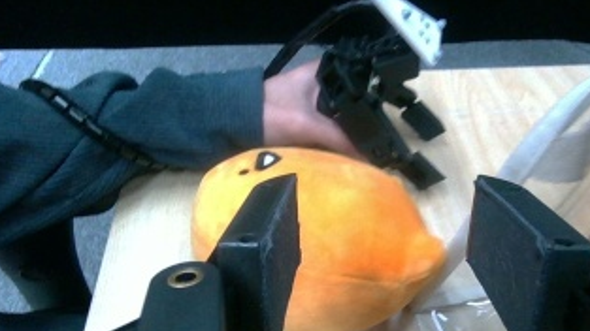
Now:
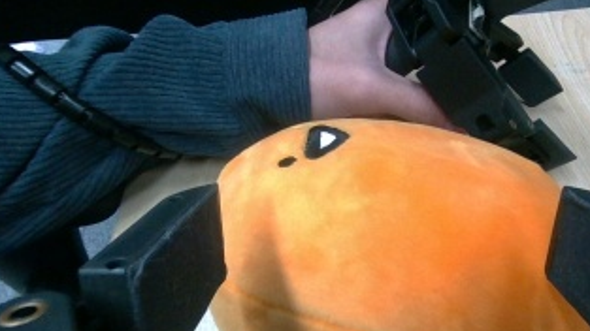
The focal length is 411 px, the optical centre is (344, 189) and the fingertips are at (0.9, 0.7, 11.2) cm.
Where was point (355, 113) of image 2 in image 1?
[294, 142]
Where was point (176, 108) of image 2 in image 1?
[168, 133]
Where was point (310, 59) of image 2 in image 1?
[264, 103]
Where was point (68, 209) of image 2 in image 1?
[83, 202]
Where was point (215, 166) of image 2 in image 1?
[191, 175]
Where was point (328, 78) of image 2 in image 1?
[276, 117]
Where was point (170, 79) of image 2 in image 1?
[165, 113]
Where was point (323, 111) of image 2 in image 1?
[272, 140]
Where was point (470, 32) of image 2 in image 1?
[368, 95]
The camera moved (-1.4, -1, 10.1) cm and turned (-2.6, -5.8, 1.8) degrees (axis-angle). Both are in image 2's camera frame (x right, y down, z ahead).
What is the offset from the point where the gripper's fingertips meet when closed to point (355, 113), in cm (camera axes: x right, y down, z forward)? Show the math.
In image 1: (294, 142)
Lens distortion: small
Corrected for the turn = (294, 142) rotated by (2.6, 5.8, -1.8) degrees = (334, 124)
Disparity in x = 334 - 355 = -21 px
Pixels from centre = 334 - 344 = -10 px
Depth = (focal length * move right - pixels from centre * move ahead) / disparity = (411 * (-1.4) - (-10) * 10.1) / (-21) = (-575.4 - (-101)) / (-21) = -474.4 / (-21) = 22.6 cm
Right of the camera = (x - centre x) * depth / focal length = (355 - 344) * 22.6 / 411 = 0.6 cm
Down from the camera = (y - centre y) * depth / focal length = (113 - 189) * 22.6 / 411 = -4.2 cm
From the fingertips = (right, down, depth) - fingertips = (0.6, -4.2, 22.6) - (0.9, 0.7, 11.2) = (-0.3, -4.9, 11.4) cm
Between the fingers? no
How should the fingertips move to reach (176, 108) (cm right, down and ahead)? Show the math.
In image 1: (168, 133)
Lens distortion: small
Corrected for the turn = (168, 133) rotated by (2.6, 5.8, -1.8) degrees = (212, 121)
Disparity in x = 212 - 176 = 36 px
Pixels from centre = 212 - 344 = -132 px
Depth = (focal length * move right - pixels from centre * move ahead) / disparity = (411 * (-1.4) - (-132) * 10.1) / 36 = (-575.4 - (-1333.2)) / 36 = 757.8 / 36 = 21.0 cm
Right of the camera = (x - centre x) * depth / focal length = (176 - 344) * 21.0 / 411 = -8.6 cm
Down from the camera = (y - centre y) * depth / focal length = (108 - 189) * 21.0 / 411 = -4.1 cm
From the fingertips = (right, down, depth) - fingertips = (-8.6, -4.1, 21.0) - (0.9, 0.7, 11.2) = (-9.5, -4.8, 9.8) cm
Between the fingers? no
